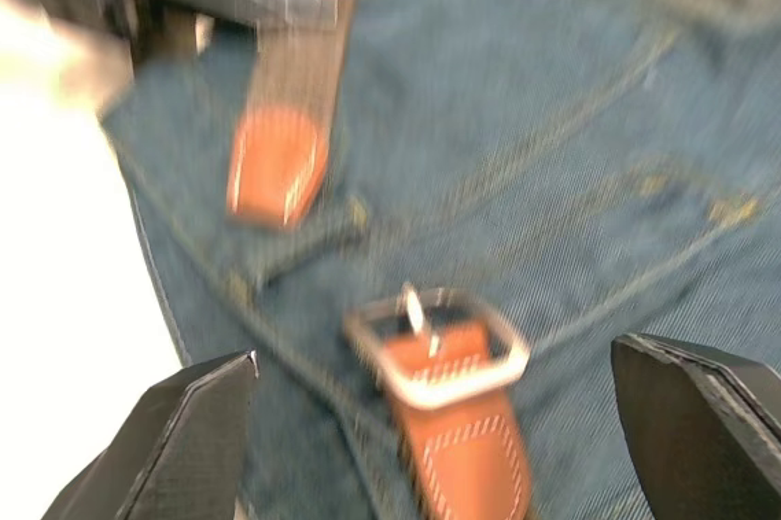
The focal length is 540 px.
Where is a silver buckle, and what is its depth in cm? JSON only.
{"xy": [424, 394], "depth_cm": 14.5}
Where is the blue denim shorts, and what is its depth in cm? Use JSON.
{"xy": [610, 166], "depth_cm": 21.4}
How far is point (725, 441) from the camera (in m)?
0.066
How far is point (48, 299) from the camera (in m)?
0.211
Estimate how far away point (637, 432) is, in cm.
9.2
